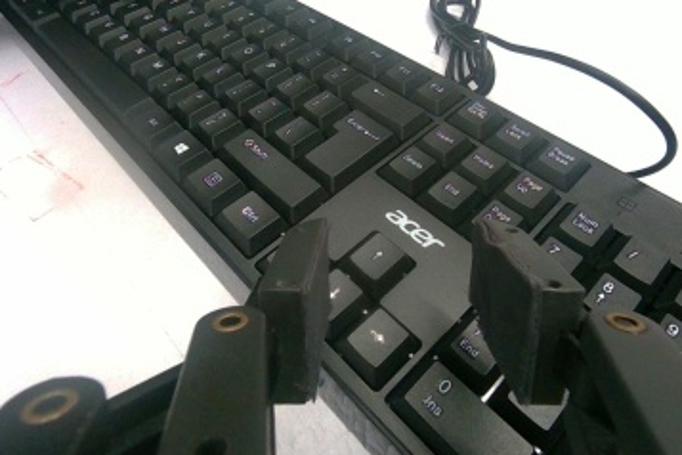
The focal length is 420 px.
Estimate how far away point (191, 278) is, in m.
0.153
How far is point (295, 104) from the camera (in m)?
0.181
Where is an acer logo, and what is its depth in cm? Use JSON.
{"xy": [423, 236], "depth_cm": 14.2}
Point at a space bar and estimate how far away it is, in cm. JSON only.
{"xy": [109, 85], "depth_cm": 19.5}
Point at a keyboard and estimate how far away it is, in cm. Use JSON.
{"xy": [285, 125], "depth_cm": 17.5}
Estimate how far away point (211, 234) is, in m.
0.146
